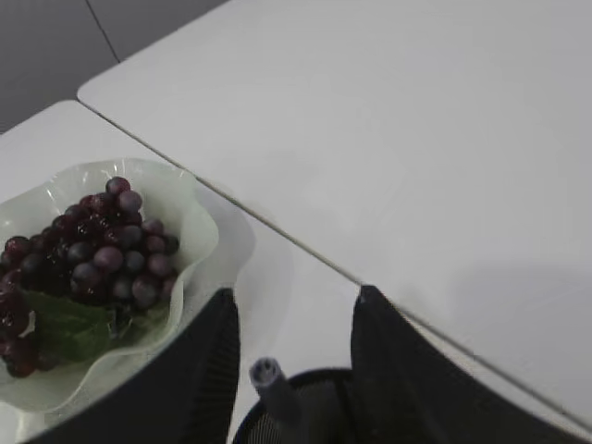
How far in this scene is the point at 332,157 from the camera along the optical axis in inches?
17.01

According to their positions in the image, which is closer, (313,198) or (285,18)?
(313,198)

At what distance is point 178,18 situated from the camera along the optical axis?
42.74 inches

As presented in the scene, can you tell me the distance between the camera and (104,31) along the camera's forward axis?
3.204 ft

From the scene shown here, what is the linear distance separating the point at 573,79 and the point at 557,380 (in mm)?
307

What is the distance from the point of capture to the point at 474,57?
19.55 inches

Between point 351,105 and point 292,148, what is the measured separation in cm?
8.4

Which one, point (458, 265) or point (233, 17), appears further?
point (233, 17)

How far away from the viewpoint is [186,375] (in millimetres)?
78

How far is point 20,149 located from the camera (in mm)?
558

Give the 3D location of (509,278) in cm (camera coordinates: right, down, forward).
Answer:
(14.4, 5.1, 31.1)

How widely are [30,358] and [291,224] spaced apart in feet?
0.692

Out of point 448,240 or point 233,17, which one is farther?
point 233,17

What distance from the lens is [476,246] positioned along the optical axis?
1.095 feet

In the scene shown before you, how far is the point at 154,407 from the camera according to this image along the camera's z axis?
69 millimetres

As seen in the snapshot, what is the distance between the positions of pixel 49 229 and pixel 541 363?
37.7 centimetres

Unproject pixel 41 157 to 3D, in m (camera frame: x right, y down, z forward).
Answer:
(-0.300, -0.055, 0.535)

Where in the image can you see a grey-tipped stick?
[269, 381]
